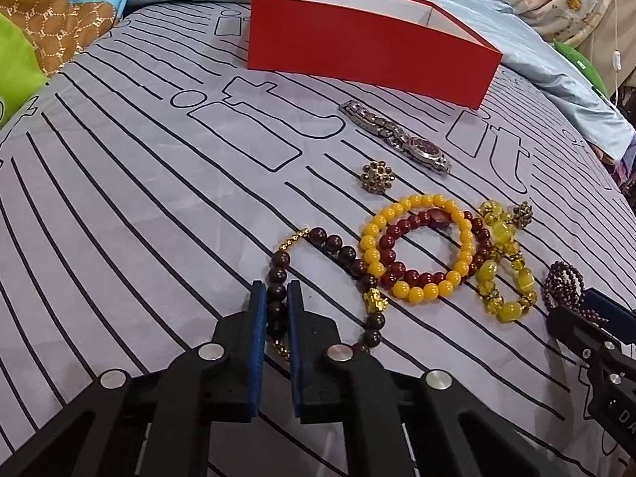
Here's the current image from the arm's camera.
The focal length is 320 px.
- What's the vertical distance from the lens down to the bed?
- approximately 12.1 centimeters
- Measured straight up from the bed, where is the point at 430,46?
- approximately 4.9 centimeters
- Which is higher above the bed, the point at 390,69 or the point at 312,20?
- the point at 312,20
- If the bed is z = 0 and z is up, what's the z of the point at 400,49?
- approximately 3.9 centimeters
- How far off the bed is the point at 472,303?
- approximately 0.0 centimeters
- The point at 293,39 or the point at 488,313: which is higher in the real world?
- the point at 293,39
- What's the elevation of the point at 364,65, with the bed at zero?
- approximately 1.7 centimeters
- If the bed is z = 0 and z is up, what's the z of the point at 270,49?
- approximately 1.9 centimeters
